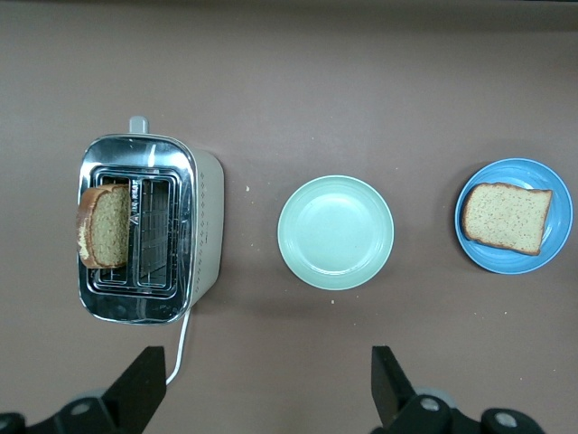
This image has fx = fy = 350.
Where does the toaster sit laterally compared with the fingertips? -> 11.3 centimeters left
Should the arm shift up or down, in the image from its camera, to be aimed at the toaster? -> up
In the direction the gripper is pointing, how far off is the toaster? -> 34.0 centimeters
